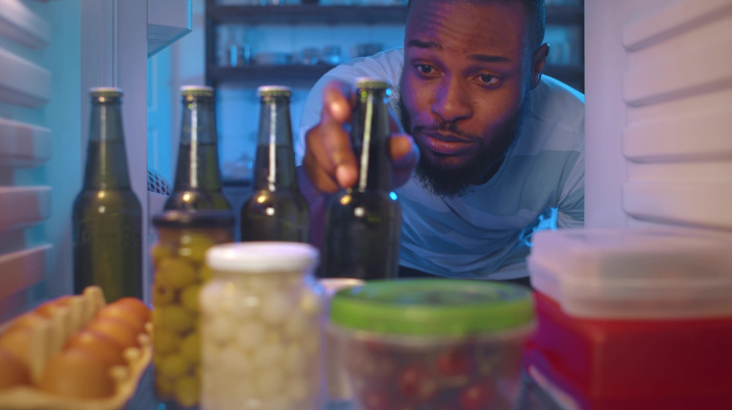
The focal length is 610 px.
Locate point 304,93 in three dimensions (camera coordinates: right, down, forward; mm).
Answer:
(-365, -665, 3596)

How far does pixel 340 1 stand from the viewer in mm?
3546

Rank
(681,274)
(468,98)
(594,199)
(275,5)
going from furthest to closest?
(275,5) → (468,98) → (594,199) → (681,274)

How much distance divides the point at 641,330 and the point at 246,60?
3.25m

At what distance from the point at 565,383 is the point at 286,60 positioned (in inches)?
124

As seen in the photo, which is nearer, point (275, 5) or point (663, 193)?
point (663, 193)

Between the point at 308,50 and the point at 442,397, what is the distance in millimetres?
3201

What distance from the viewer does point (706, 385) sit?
570 millimetres

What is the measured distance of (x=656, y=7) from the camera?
0.86 m

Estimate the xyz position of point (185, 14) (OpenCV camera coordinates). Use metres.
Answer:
(-0.33, -0.34, 1.09)

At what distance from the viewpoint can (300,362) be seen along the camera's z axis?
1.70 ft

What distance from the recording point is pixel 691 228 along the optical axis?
0.79 m

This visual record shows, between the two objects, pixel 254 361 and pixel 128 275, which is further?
pixel 128 275

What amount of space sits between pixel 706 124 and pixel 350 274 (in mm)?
472

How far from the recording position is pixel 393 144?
0.76 meters

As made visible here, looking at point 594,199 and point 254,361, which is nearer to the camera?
point 254,361

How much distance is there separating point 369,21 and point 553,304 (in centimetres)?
318

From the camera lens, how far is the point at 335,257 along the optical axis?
725 millimetres

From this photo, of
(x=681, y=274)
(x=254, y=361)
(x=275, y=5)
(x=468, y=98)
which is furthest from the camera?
(x=275, y=5)

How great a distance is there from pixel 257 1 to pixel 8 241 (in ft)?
9.98

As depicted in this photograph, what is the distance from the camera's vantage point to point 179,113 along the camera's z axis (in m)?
3.72

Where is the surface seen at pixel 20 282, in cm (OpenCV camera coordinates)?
(-45, 10, 79)

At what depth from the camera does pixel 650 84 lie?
2.85 ft
